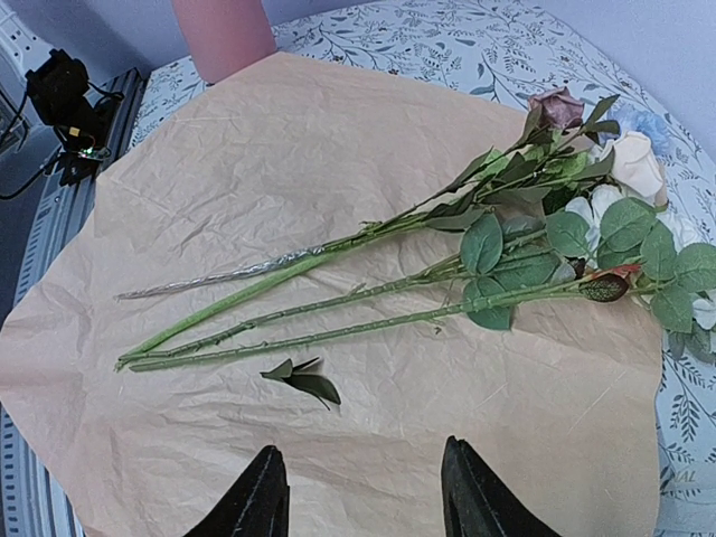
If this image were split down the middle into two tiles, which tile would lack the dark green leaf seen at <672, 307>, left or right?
left
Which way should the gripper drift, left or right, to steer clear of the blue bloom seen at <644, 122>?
left
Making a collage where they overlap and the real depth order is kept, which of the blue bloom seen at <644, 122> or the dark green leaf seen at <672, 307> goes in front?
the dark green leaf
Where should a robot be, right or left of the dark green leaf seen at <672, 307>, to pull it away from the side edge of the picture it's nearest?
left
